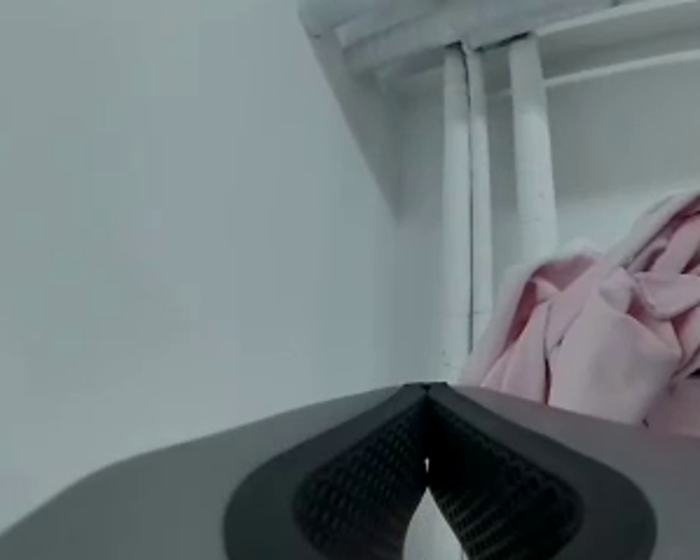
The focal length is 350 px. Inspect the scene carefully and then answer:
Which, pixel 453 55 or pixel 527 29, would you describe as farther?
pixel 453 55

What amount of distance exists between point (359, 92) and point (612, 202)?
2.621ft

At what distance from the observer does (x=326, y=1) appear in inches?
30.91

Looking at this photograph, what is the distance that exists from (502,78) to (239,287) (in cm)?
85.7

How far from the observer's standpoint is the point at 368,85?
968 mm

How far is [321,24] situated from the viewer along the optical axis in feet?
2.616

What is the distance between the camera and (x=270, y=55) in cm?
68.9

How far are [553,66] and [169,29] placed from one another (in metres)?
1.089

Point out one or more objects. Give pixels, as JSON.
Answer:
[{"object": "pink laundry", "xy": [621, 336]}]

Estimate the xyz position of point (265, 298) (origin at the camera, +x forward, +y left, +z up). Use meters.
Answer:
(0.727, 0.169, -0.039)

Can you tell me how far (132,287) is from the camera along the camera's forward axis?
530mm

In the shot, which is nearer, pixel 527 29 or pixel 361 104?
pixel 527 29

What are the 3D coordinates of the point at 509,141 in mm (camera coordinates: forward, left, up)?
(840, -427, 370)

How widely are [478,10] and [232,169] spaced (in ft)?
2.401

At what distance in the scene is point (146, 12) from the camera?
478 millimetres

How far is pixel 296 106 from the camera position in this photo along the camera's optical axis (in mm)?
761

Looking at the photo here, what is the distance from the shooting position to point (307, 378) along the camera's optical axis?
32.22 inches

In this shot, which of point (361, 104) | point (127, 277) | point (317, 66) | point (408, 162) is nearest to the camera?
point (127, 277)
